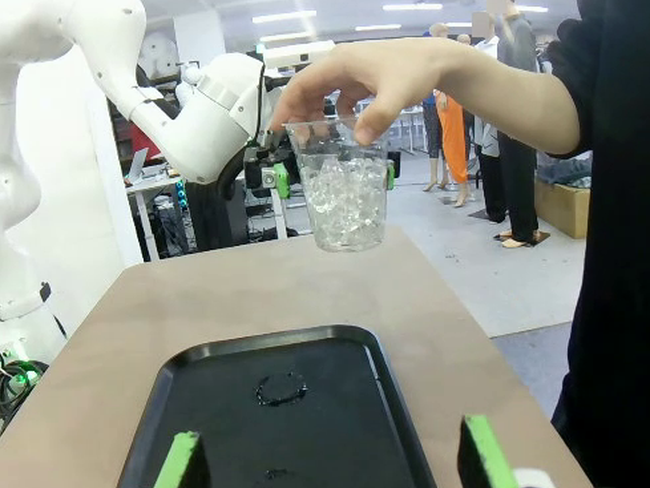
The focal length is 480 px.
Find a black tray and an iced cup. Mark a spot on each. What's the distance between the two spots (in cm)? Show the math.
Black tray: pixel (323, 482), depth ~ 35.8 cm
Iced cup: pixel (343, 174), depth ~ 36.9 cm
Gap in the image plane ~ 24.0 cm
Depth gap = 36.9 - 35.8 = 1.1 cm
Distance = sqrt(gap in the image plane**2 + depth gap**2) = sqrt(24.0**2 + 1.1**2) = 24.0 cm
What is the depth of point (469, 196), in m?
4.578
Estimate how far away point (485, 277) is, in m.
2.888
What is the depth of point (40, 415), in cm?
51.8
